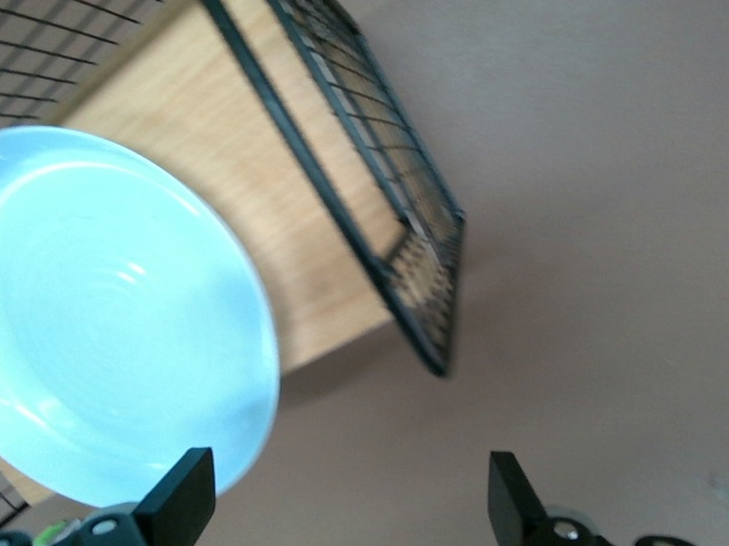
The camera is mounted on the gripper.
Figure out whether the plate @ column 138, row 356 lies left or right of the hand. Left.
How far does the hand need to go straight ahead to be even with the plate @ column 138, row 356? Approx. 6.8 centimeters.
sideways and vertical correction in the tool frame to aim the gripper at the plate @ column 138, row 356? Left: 11.1 centimeters and up: 2.0 centimeters.
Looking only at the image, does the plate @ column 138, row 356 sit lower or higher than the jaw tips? Higher.
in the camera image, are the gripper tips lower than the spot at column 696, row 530 No.
